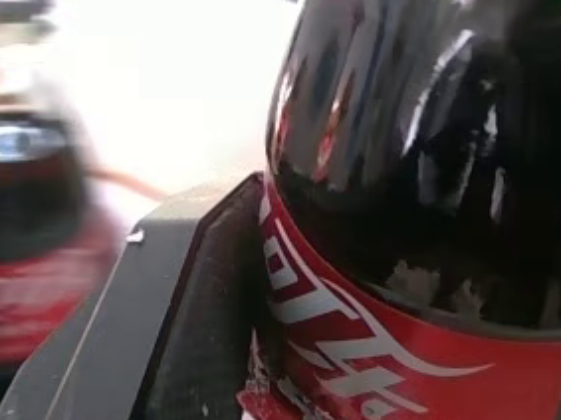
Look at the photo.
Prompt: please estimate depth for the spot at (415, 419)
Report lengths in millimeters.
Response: That's 77 millimeters.

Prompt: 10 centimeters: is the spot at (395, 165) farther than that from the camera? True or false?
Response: False.

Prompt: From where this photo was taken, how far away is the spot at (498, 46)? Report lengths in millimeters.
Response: Its depth is about 62 millimeters.

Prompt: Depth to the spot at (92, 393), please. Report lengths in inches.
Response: Maybe 2.6 inches.

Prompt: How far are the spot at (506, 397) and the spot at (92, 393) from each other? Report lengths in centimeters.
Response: Straight line: 3.7 centimeters.

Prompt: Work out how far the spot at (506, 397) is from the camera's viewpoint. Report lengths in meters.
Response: Depth: 0.073 meters.

